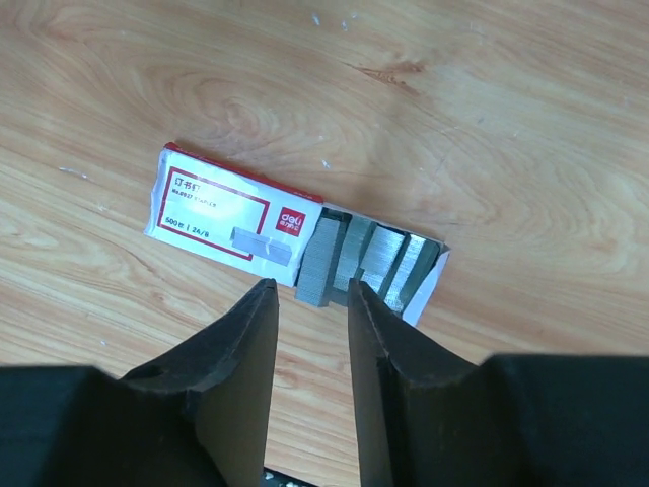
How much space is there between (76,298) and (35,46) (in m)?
0.113

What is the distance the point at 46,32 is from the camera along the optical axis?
170mm

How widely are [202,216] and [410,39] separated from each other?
4.16 inches

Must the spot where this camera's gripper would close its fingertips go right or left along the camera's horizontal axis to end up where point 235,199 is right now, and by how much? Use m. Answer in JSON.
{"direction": "left", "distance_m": 0.025}

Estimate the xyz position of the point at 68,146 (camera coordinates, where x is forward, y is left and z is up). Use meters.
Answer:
(0.184, 0.111, 0.042)

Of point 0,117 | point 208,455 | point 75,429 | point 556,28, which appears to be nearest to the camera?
point 75,429

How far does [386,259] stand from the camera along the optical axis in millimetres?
182

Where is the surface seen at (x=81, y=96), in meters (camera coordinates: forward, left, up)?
(0.177, 0.101, 0.061)

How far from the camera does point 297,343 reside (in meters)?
0.205

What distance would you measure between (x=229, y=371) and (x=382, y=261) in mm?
117

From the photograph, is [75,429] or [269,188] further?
[269,188]

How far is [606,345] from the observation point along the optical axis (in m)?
0.194

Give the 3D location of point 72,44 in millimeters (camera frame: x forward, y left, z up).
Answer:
(171, 102, 81)

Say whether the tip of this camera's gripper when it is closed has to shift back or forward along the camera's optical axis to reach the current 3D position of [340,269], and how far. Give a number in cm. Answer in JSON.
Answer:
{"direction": "forward", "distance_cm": 3.4}

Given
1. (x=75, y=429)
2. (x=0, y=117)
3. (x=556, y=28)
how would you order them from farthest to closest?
1. (x=0, y=117)
2. (x=556, y=28)
3. (x=75, y=429)

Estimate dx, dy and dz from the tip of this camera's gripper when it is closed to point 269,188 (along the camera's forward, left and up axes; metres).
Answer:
(0.023, 0.012, 0.039)

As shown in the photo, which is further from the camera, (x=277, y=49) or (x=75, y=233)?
(x=75, y=233)

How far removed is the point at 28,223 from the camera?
0.644ft

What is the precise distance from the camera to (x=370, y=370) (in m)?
0.082

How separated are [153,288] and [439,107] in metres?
0.149

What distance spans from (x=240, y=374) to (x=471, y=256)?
13.5 centimetres

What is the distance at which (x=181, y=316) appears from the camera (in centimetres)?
20.5

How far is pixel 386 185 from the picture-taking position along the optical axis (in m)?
0.180

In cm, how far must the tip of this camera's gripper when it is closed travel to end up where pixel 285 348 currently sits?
6.6

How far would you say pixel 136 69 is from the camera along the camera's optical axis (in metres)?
0.172

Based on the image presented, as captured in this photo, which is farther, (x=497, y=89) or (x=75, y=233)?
(x=75, y=233)

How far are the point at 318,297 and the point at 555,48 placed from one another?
0.423 feet
